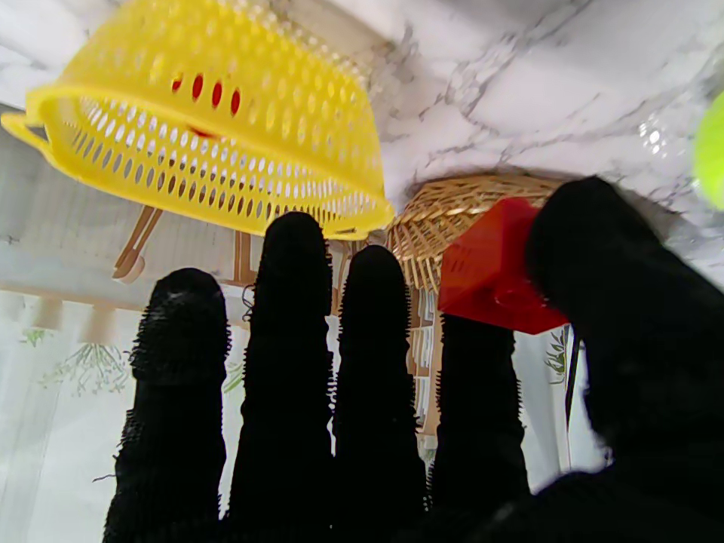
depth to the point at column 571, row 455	1329 millimeters.
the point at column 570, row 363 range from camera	1420 millimeters.
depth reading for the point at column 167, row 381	94 millimeters.
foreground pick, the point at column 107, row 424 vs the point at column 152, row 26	The point at column 152, row 26.
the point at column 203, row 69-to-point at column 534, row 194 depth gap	139 millimeters.
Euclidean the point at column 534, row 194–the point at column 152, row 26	241 millimeters.
